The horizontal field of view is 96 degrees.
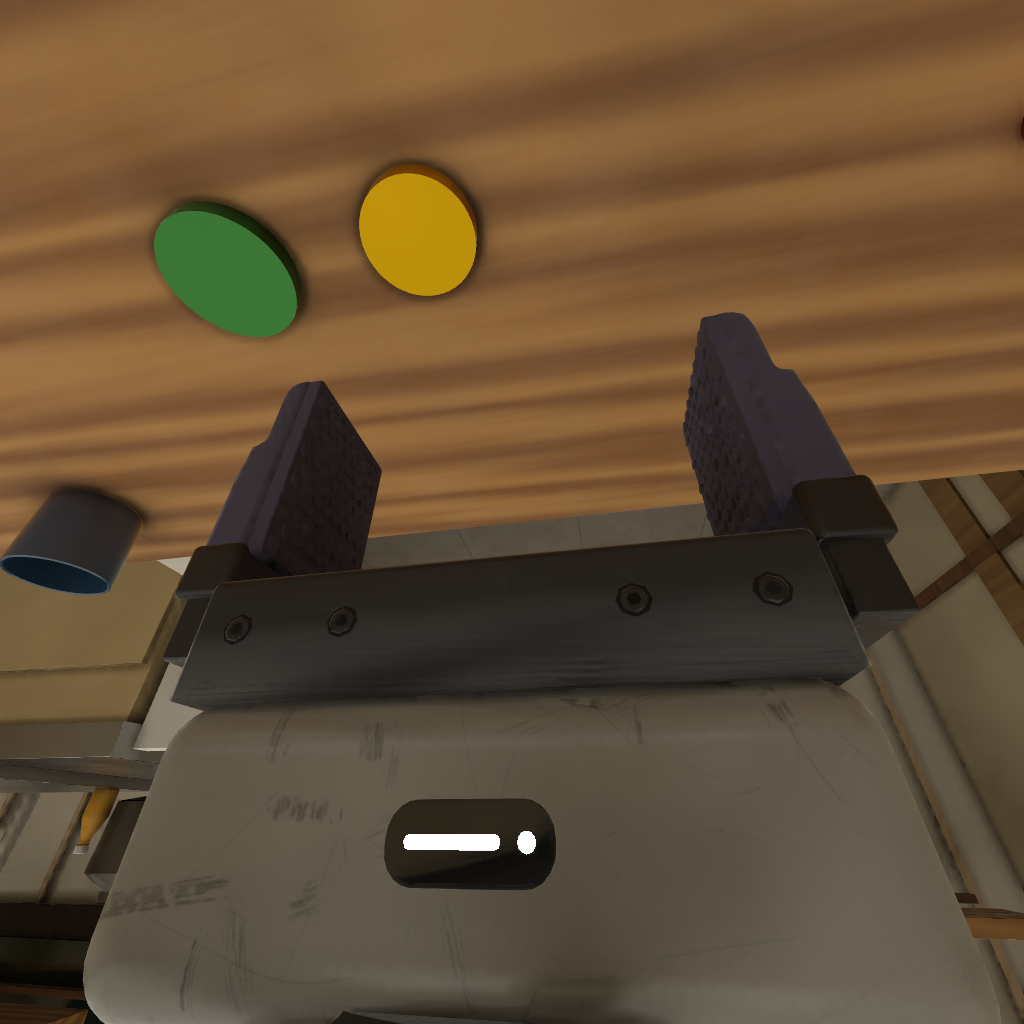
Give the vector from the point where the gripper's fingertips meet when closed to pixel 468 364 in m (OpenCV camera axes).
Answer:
(-0.033, -0.079, 0.209)

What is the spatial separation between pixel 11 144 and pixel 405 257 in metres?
0.20

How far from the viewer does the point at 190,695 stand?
6.7cm

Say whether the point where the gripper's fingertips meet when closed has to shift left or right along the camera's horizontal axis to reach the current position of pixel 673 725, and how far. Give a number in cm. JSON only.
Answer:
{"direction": "right", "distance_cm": 1.8}

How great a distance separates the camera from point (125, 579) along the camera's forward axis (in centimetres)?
124.8

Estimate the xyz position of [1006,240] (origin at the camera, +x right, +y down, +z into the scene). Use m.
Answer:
(0.287, -0.158, 0.265)

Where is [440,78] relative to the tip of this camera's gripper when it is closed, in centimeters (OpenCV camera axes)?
(-3.3, -16.9, 8.1)

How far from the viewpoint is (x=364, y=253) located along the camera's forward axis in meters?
0.27

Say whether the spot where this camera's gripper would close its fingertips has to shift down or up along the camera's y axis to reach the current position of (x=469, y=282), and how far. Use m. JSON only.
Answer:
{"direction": "up", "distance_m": 0.114}

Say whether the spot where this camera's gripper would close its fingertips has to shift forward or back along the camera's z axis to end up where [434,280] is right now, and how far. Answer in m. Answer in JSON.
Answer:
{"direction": "forward", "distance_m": 0.146}

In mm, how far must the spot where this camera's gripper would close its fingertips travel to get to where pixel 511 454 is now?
291

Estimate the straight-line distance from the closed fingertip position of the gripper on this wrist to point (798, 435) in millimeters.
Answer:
71

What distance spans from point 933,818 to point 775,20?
2.07 m

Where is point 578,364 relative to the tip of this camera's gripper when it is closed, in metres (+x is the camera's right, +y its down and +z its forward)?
(0.049, -0.079, 0.209)

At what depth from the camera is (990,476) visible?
4.100ft

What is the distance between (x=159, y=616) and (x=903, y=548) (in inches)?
92.61

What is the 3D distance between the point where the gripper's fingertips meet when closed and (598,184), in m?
0.19

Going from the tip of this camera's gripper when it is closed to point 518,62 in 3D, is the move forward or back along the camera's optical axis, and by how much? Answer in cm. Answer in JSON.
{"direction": "forward", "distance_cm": 7.6}

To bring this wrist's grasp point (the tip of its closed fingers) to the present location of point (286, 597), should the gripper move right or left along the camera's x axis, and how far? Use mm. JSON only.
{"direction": "left", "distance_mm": 37}

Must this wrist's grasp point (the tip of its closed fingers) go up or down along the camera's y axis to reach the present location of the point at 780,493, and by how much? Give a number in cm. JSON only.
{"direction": "down", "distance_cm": 2.6}
